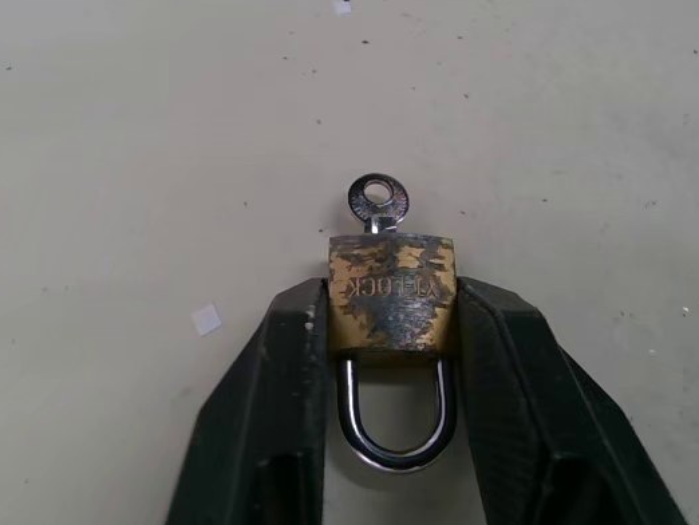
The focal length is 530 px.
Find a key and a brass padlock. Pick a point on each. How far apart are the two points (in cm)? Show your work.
Key: at (378, 202), depth ~ 10.2 cm
Brass padlock: at (391, 292), depth ~ 9.0 cm
Difference in the image plane ~ 1.7 cm
Depth difference = 10.2 - 9.0 = 1.2 cm
Total distance = sqrt(difference in the image plane**2 + depth difference**2) = sqrt(1.7**2 + 1.2**2) = 2.1 cm
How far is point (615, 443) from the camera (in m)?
0.06
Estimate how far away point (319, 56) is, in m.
0.14
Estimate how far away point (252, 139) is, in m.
0.12
